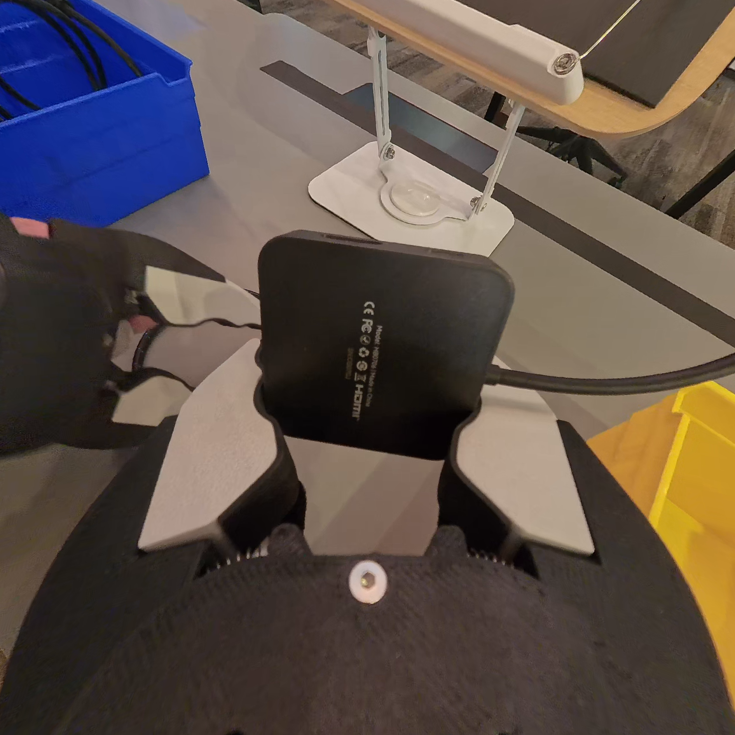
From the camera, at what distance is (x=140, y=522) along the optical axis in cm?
6.0

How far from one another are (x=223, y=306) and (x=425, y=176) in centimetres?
35.2

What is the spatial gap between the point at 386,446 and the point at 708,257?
578mm

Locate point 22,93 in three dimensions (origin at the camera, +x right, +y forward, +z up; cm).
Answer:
(-37.5, 34.1, 29.7)

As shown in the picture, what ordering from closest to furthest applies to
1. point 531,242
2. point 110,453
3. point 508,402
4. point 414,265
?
point 414,265 < point 508,402 < point 110,453 < point 531,242

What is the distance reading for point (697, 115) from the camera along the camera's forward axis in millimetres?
2304

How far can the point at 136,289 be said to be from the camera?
15.1 cm

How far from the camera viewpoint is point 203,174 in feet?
1.190

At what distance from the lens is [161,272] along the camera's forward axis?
156 millimetres

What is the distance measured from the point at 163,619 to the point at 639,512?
0.285ft

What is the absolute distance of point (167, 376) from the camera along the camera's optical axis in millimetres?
165

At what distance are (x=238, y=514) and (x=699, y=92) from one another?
32.6cm

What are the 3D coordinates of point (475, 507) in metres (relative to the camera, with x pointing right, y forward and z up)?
(0.023, 0.067, -0.030)

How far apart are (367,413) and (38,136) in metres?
0.336

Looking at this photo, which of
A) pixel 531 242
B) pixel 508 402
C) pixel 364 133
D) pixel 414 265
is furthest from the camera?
pixel 364 133

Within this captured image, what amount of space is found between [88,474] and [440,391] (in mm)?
261

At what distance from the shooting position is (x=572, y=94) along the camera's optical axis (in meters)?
0.204

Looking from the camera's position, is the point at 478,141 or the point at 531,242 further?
the point at 478,141

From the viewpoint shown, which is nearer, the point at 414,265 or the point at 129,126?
the point at 414,265

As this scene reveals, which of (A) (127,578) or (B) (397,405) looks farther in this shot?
(B) (397,405)

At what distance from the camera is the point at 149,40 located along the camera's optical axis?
28.9 centimetres

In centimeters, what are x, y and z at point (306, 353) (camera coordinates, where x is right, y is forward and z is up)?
(-1.6, 8.3, 0.4)

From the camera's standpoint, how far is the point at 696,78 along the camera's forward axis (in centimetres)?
18.8
